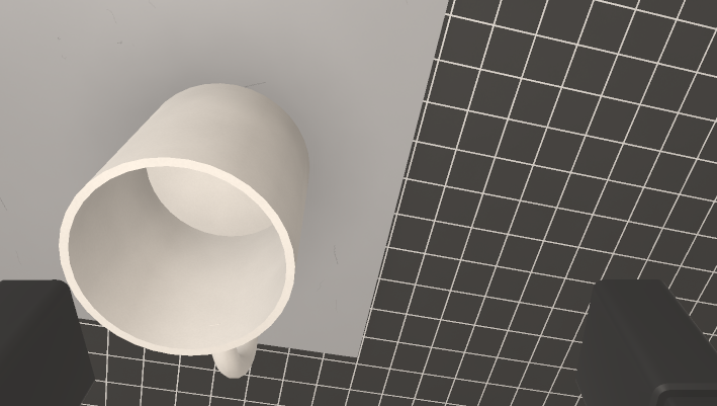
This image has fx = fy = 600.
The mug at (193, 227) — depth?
29.8 cm
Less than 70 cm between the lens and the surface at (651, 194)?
yep
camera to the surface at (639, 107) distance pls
28.1 cm
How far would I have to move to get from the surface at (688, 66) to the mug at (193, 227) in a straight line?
24.7 cm
